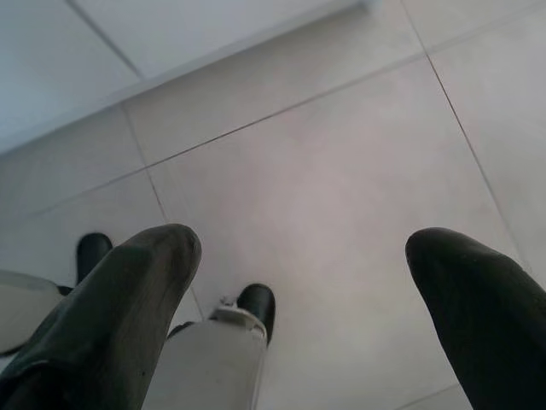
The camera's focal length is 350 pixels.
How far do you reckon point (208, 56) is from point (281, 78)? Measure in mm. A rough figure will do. 138 mm
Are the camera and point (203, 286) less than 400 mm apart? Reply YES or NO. NO
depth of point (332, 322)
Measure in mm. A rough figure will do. 580 mm
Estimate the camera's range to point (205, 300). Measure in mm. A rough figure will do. 606 mm
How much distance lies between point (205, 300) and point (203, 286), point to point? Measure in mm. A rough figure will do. 24 mm
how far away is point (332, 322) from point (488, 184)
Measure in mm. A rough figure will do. 348 mm
